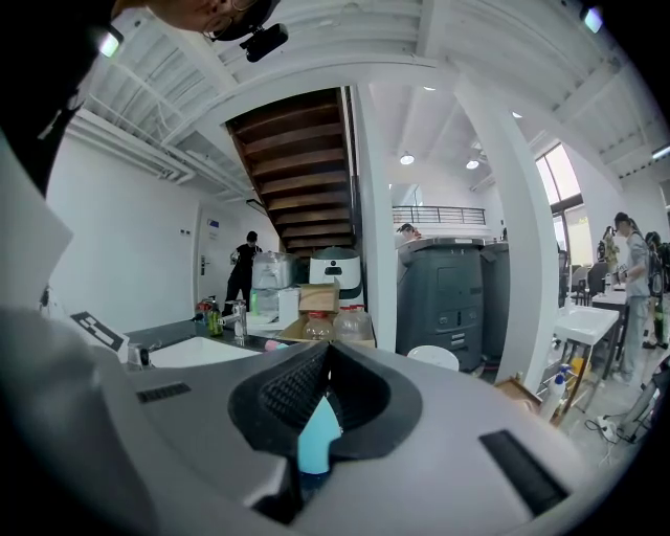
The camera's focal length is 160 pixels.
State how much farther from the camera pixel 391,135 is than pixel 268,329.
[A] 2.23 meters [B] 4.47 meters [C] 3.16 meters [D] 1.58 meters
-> C
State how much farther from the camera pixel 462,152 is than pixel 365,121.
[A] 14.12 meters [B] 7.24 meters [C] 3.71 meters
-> C
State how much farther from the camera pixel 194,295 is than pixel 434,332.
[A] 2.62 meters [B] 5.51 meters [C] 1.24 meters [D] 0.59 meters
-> C
